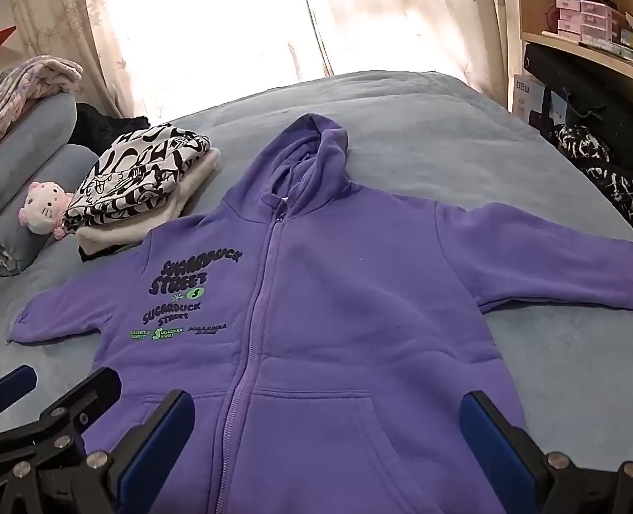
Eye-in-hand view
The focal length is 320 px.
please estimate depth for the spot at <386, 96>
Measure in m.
Close to 0.880 m.
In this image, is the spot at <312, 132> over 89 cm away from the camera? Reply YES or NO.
NO
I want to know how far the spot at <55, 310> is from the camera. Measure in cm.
I'd say 44.4 cm.
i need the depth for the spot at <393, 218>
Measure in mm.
Close to 424 mm.
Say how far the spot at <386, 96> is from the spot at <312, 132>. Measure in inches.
15.4 in
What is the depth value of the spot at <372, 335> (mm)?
Roughly 292 mm.
